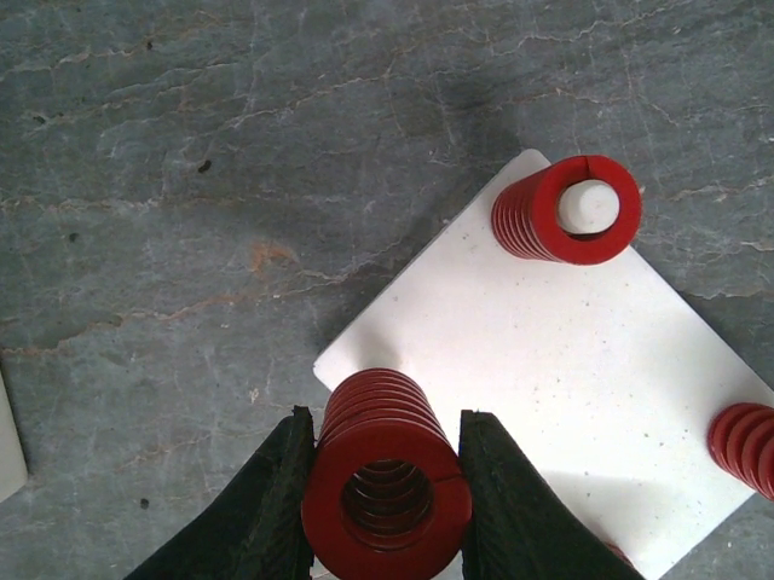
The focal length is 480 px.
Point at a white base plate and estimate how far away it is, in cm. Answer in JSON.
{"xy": [593, 361], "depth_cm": 18.6}
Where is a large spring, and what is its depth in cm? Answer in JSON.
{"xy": [527, 210], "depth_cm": 13.0}
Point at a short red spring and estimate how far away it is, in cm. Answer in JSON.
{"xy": [388, 504], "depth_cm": 9.6}
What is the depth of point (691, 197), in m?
0.194
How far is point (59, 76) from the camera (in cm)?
18.7
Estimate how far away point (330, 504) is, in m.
0.085
